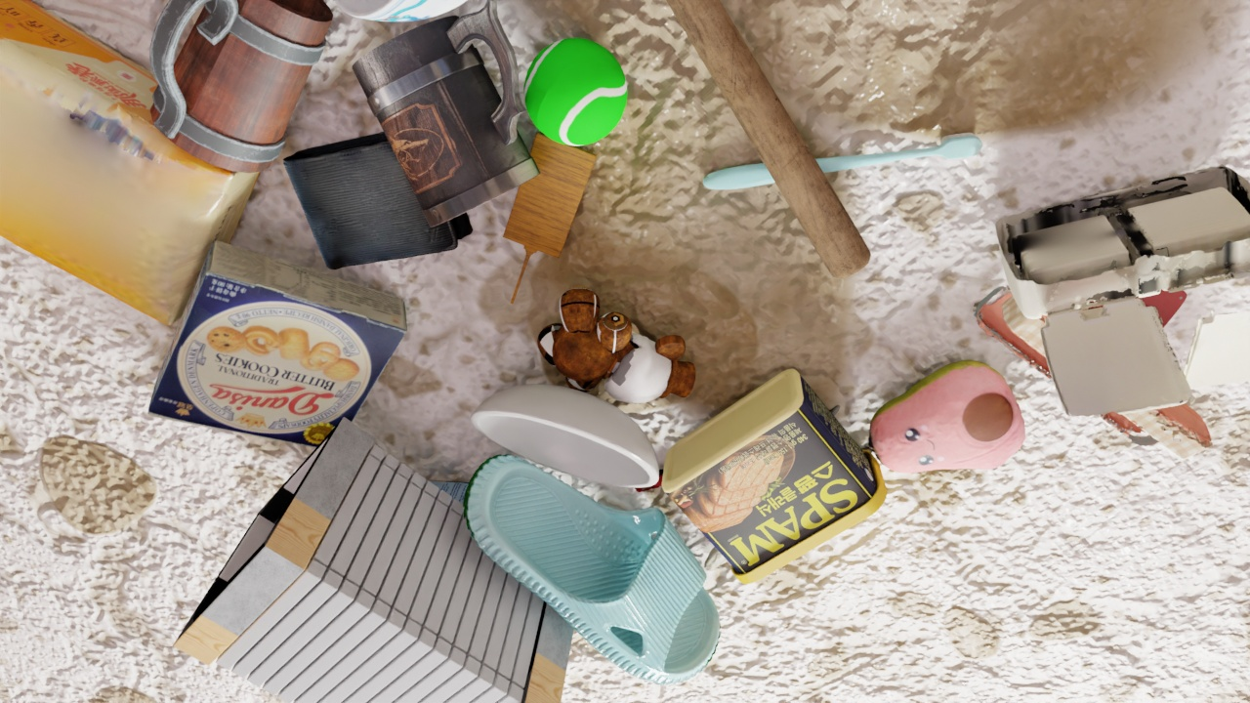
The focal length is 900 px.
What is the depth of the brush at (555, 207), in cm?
63.8
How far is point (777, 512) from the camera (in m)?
0.74
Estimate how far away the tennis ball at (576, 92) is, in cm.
56.5
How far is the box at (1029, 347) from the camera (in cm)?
63.9
